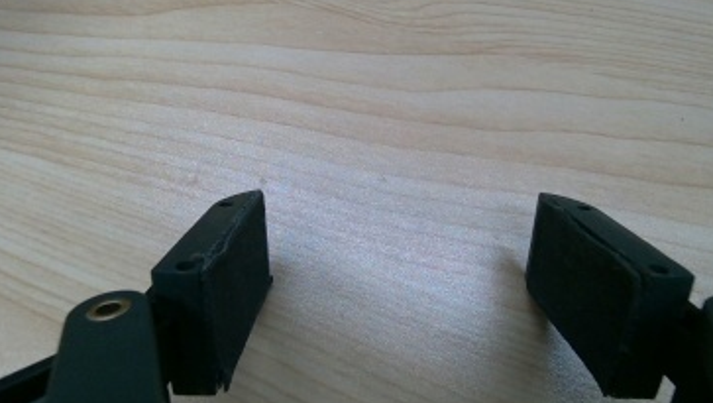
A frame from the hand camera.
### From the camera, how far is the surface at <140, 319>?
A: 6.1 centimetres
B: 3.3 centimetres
A

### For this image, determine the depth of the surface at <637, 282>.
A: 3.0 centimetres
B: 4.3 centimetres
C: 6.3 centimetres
C

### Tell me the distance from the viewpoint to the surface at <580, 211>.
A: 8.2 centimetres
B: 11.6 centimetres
A

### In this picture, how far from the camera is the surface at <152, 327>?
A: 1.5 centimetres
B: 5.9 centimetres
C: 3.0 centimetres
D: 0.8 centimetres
B

